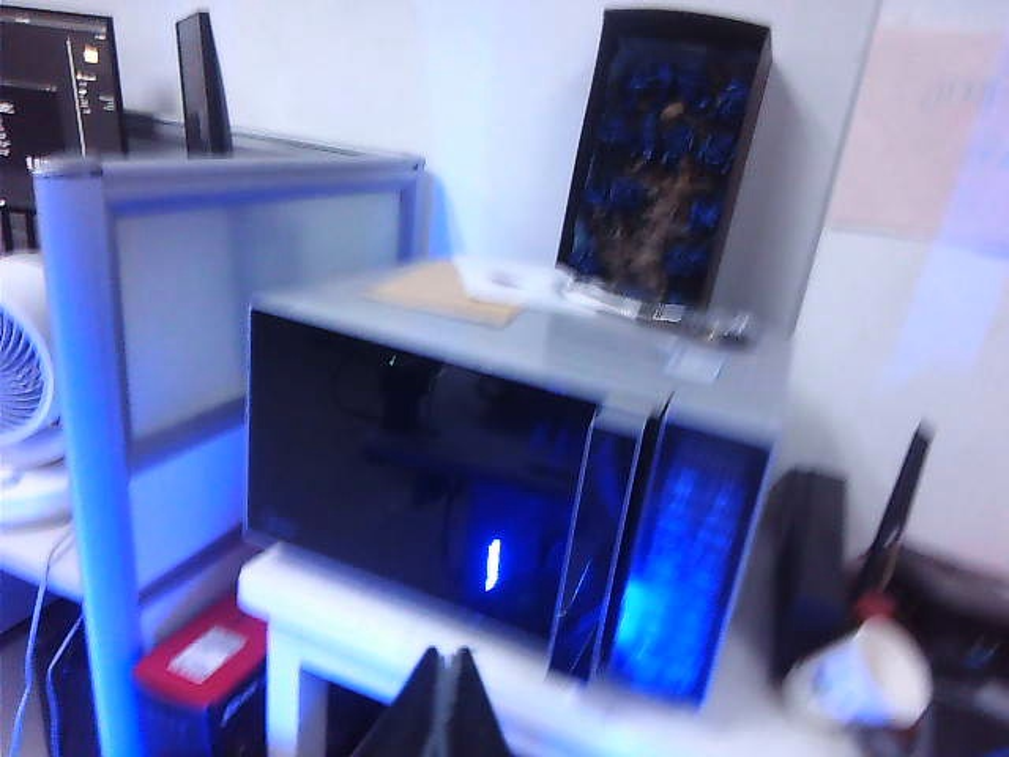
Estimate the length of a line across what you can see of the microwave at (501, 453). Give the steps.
Actual span ≈ 28.8 cm
Edges: (477, 614), (524, 310)
Apparent span = √((524 − 477)² + (614 − 310)²) = 308 px
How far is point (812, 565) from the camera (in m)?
0.70
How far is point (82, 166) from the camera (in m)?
0.61
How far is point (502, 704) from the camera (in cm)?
61.9
